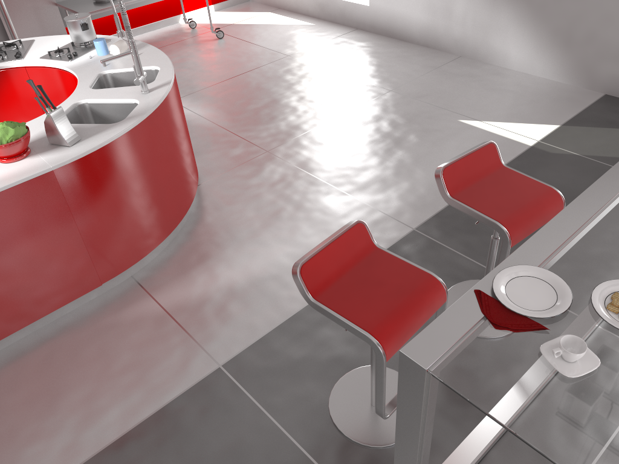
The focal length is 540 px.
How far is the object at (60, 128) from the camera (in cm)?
272.8
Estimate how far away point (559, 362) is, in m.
1.350
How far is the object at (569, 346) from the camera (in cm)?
133.9
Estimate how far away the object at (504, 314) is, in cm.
147.9
